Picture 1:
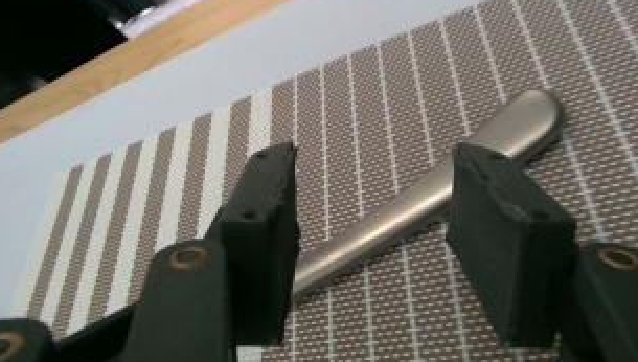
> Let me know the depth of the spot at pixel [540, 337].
2.9 inches
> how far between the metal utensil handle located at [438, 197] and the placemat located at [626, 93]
2.3 inches
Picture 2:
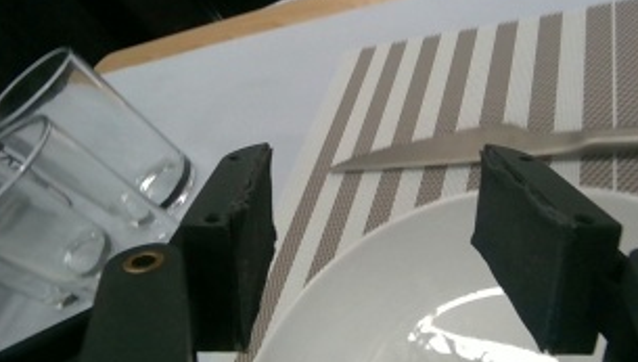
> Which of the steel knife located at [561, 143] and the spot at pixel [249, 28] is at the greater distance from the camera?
The spot at pixel [249, 28]
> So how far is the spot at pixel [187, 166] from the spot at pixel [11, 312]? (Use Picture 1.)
4.5 inches
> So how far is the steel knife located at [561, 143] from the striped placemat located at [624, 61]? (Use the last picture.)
2.1 inches
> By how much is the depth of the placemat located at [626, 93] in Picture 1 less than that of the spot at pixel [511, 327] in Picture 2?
1.4 inches
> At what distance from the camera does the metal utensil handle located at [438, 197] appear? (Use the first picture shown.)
5.2 inches
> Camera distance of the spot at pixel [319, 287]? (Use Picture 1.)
5.7 inches
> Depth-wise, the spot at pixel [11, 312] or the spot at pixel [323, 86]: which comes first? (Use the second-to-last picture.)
The spot at pixel [323, 86]
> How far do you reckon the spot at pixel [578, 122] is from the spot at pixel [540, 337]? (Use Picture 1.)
3.0 inches
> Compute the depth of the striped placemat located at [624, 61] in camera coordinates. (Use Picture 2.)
7.7 inches
